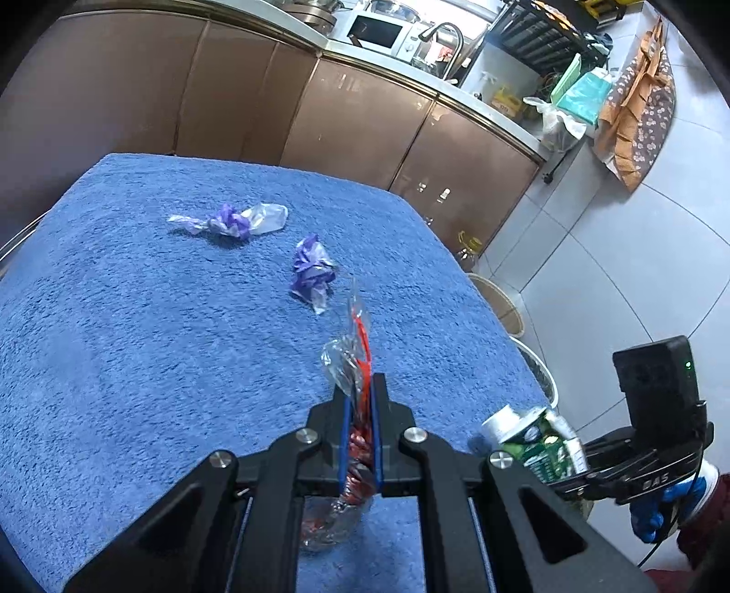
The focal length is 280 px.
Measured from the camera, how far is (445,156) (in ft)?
2.854

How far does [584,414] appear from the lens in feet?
1.488

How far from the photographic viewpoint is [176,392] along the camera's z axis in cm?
14.9

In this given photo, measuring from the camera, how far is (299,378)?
0.645 feet

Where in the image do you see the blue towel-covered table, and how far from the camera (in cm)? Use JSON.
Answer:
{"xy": [137, 342], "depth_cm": 15.5}

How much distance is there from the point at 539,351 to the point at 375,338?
2.311ft

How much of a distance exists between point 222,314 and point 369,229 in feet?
0.837

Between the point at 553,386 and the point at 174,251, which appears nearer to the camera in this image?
the point at 174,251

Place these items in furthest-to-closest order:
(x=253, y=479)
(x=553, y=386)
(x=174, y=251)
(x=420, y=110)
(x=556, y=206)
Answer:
(x=420, y=110), (x=556, y=206), (x=553, y=386), (x=174, y=251), (x=253, y=479)

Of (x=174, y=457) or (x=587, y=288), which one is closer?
(x=174, y=457)

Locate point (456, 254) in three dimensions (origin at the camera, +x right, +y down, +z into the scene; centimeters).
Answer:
(36.9, -20.3, 102.2)

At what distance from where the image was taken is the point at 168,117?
1.168 feet

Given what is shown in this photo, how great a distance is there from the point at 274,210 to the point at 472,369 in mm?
278

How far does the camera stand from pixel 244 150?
71.4cm

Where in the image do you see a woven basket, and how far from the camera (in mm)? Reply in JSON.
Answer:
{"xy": [502, 305], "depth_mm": 909}

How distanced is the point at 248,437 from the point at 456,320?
0.263 metres

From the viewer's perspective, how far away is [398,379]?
0.762ft

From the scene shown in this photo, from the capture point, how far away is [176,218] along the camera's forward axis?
0.769 ft

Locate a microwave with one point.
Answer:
(378, 29)

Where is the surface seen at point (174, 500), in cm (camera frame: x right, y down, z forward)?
(-4.6, 4.7, 4.5)
